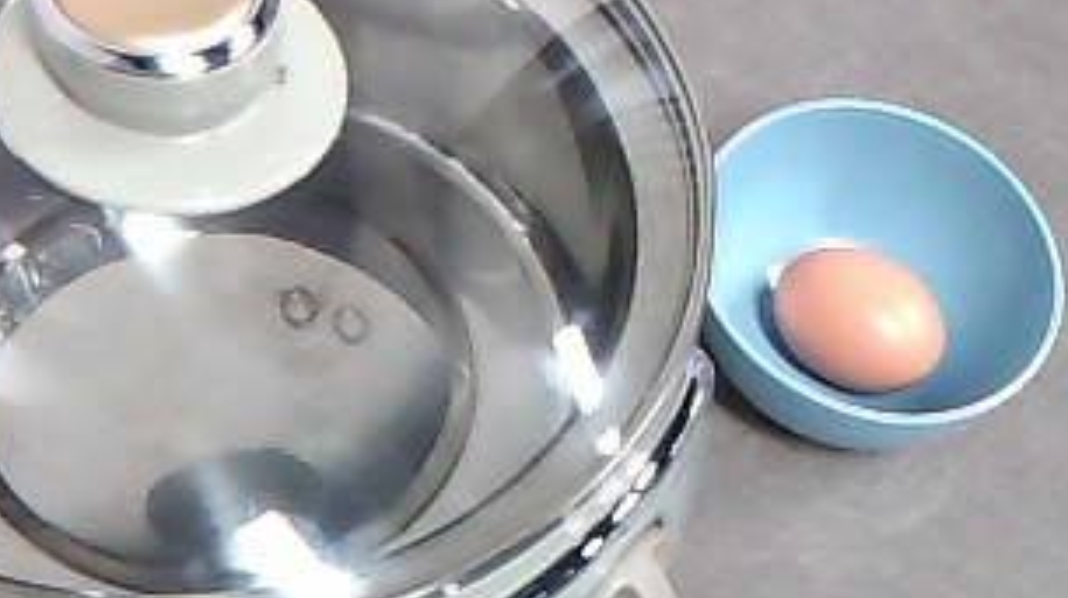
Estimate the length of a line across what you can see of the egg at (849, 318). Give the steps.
Actual size ≈ 5.3 cm
Edges: (775, 318), (943, 318)
Apparent size = 943 − 775 = 168 px
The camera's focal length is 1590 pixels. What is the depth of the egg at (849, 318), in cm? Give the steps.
Distance from the camera = focal length × actual size / apparent size = 1590 × 5.3 / 168 = 50.2 cm
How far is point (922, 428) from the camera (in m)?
0.46
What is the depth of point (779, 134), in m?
0.50
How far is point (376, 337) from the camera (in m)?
0.46
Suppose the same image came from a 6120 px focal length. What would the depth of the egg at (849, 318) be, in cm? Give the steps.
Distance from the camera = focal length × actual size / apparent size = 6120 × 5.3 / 168 = 193.1 cm
